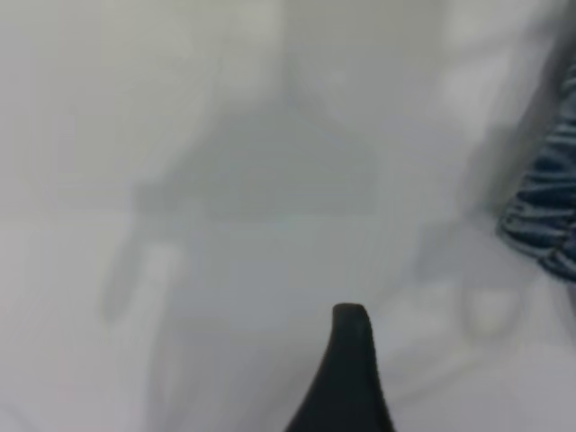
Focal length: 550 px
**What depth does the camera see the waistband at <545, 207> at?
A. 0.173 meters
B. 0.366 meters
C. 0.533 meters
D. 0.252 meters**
A.

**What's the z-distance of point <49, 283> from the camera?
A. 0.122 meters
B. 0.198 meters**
B.

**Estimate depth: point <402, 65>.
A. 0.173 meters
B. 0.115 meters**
A.

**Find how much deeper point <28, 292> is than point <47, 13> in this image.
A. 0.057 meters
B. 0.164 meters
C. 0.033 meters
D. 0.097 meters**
C.

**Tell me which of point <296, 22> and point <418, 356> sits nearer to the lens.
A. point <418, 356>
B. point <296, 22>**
B.

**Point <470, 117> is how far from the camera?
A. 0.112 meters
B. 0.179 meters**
B.

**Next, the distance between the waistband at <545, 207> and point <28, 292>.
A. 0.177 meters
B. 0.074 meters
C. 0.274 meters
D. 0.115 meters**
A.

